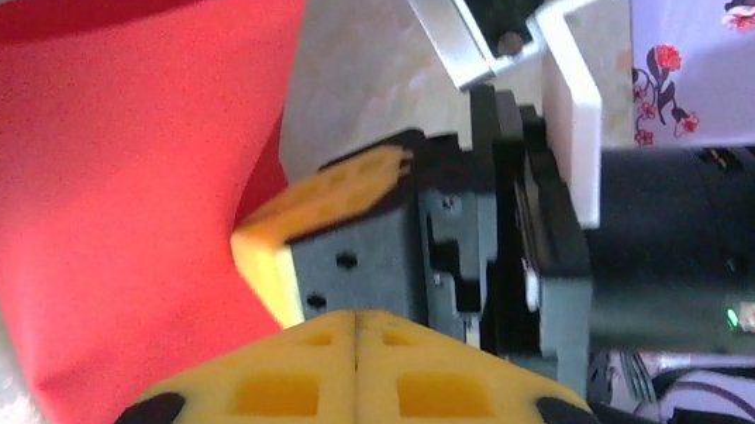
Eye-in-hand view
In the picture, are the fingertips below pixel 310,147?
yes
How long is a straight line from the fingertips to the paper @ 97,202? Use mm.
87
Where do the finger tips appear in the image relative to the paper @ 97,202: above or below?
below
